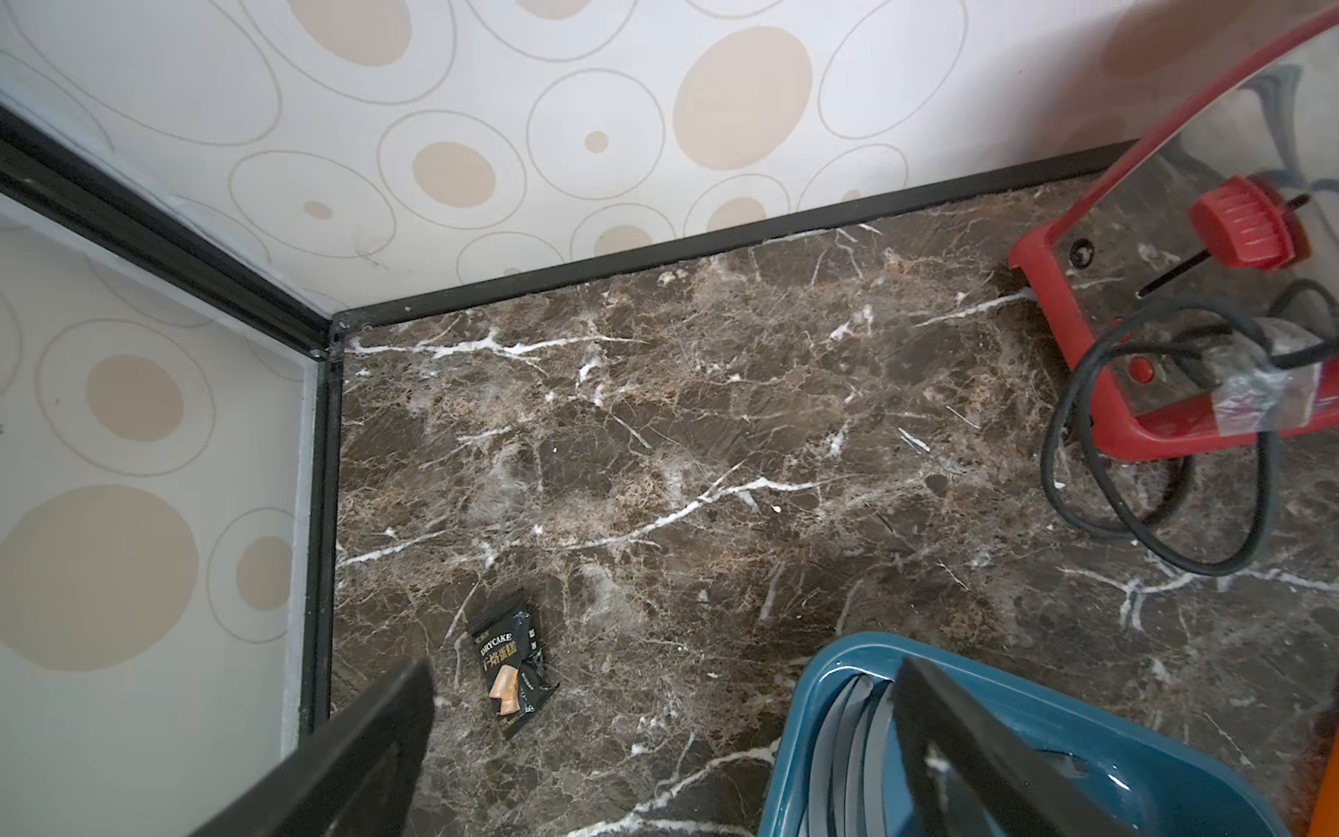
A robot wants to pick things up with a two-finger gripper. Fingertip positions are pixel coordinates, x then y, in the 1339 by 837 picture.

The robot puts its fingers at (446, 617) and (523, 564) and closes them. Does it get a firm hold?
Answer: No

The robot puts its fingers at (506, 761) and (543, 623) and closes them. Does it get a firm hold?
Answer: No

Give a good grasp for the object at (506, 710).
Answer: [[478, 684], [555, 635]]

